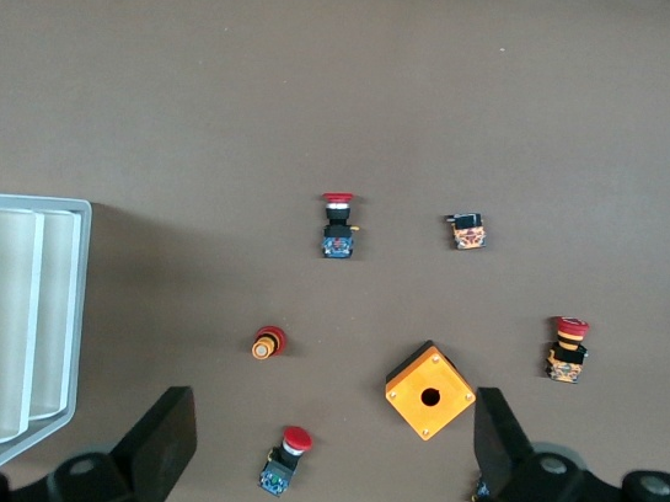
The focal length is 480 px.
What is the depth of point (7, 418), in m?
0.516
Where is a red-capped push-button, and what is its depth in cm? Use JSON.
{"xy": [283, 459], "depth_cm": 59.0}
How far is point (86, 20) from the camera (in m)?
0.590
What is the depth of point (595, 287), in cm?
59.2
